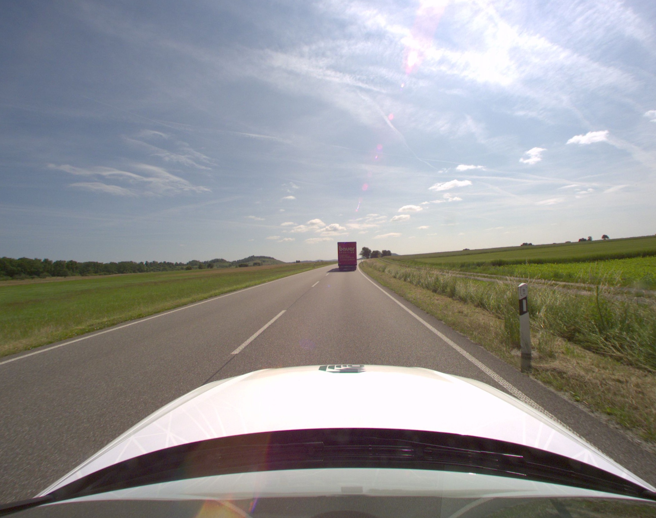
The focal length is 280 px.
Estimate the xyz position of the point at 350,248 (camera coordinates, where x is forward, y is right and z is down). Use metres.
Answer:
(36.88, 3.09, -1.44)

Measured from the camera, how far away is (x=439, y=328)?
19.6ft

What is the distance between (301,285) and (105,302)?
16689 mm

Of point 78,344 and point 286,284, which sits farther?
point 286,284

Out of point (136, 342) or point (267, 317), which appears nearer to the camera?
point (136, 342)

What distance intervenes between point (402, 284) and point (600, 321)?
11.6 meters

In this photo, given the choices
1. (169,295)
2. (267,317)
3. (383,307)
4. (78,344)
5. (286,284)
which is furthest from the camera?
(169,295)

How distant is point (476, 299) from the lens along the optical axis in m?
8.88

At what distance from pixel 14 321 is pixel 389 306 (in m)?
20.1

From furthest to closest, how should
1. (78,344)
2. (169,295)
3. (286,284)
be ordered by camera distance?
1. (169,295)
2. (286,284)
3. (78,344)

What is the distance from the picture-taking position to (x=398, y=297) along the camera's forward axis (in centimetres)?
1095

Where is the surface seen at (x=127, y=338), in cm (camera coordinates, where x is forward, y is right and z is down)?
(596, -417, 164)

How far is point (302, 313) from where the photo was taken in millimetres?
8068

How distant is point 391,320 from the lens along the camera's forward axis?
6.97 metres

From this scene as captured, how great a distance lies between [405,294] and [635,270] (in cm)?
1576

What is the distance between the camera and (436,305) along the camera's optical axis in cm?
879

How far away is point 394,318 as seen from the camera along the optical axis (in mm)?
7089

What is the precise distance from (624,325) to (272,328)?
6483mm

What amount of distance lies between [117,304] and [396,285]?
20.1m

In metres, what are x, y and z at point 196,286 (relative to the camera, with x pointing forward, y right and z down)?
(33.46, -15.50, 3.26)

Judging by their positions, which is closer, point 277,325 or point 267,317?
point 277,325

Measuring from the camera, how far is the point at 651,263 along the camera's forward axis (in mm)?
19101

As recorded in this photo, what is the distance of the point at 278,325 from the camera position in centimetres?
655
